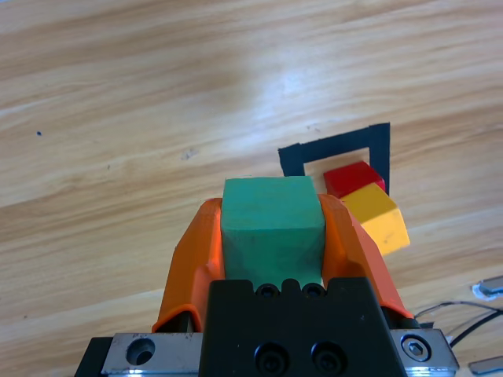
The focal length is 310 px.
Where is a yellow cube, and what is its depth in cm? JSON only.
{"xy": [378, 214], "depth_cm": 22.5}
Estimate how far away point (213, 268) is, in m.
0.101
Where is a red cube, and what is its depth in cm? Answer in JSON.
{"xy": [344, 180], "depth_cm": 27.1}
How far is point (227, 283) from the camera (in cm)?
8.2
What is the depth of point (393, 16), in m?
0.232
